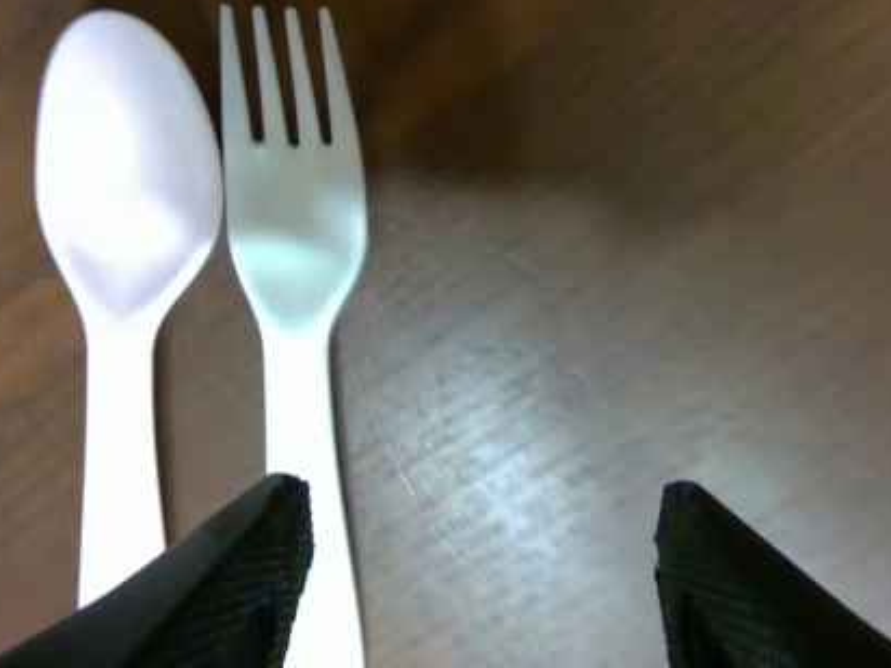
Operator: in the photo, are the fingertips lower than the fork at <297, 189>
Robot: Yes.
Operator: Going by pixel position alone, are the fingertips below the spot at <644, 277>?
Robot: Yes.
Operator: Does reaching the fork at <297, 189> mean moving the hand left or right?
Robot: Left.
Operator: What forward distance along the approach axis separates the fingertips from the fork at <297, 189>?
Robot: About 5.4 cm.
